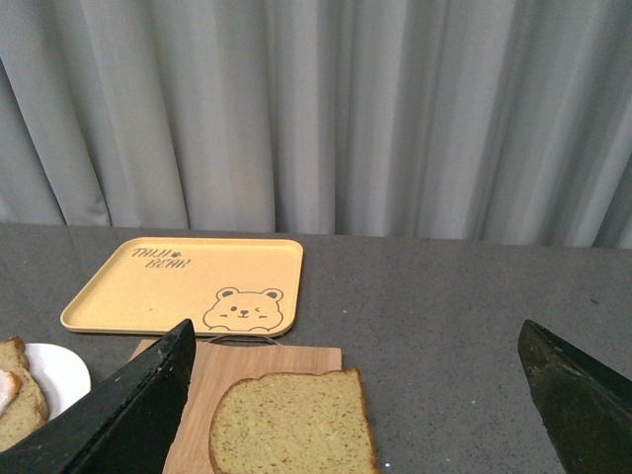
Prompt: For this image, is pixel (40, 377) less than 20 centimetres away from the camera? Yes or no?
Response: No

Prompt: Compare the depth of pixel (208, 136) and pixel (184, 428). Which is farther?
Response: Pixel (208, 136)

Prompt: How far off is pixel (156, 451) from whoever took this picture? Spell it out.
Response: Eight centimetres

Prompt: Depth estimate for pixel (46, 86), please. Spell it out.
Response: Sixty centimetres

